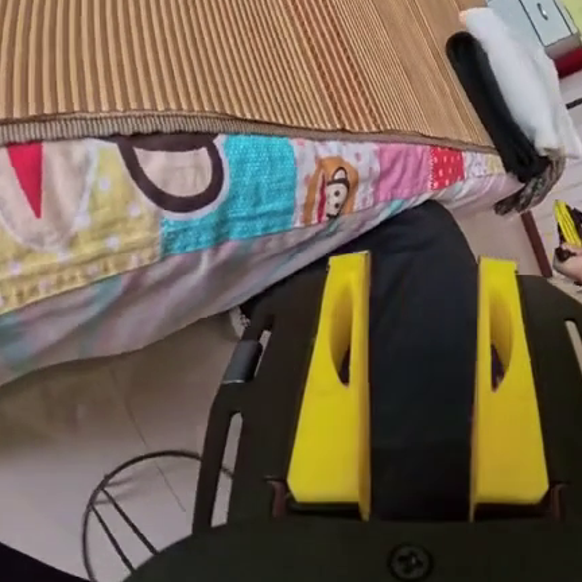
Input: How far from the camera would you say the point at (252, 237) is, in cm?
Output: About 30.3 cm.
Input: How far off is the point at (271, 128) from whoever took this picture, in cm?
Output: The point at (271, 128) sits about 29.9 cm away.
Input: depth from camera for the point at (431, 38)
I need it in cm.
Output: About 58.3 cm.
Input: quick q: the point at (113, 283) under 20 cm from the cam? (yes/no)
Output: no
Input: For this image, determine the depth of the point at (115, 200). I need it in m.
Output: About 0.219 m from the camera.
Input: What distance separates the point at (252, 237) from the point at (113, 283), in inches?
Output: They're about 4.4 in apart.
